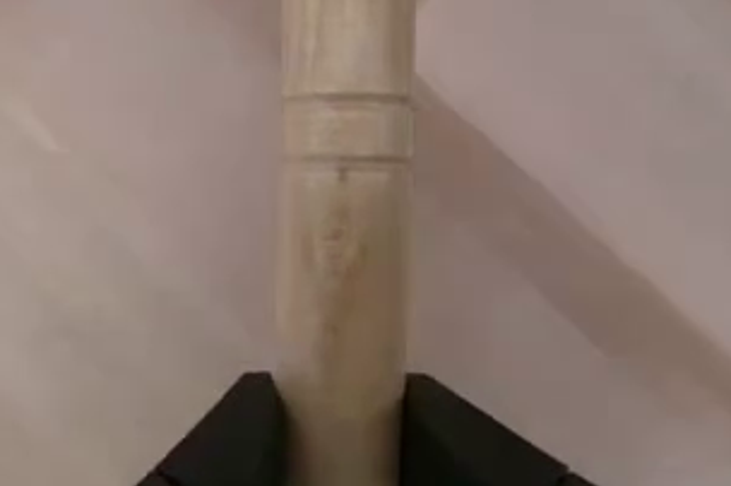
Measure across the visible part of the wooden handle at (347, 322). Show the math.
Actual span ~ 1.5 cm
Opposite edges: (280, 321), (405, 324)
Span in pixels = sqrt((405 - 280)**2 + (324 - 321)**2) = 125 px
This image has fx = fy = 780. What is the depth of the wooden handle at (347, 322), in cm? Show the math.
Depth = focal length * actual span / span in pixels = 780 * 1.5 / 125 = 9.4 cm
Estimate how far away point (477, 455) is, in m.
0.078
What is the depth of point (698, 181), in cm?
13.5
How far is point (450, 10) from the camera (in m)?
0.137
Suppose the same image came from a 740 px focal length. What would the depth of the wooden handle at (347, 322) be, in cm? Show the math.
Depth = focal length * actual span / span in pixels = 740 * 1.5 / 125 = 8.9 cm
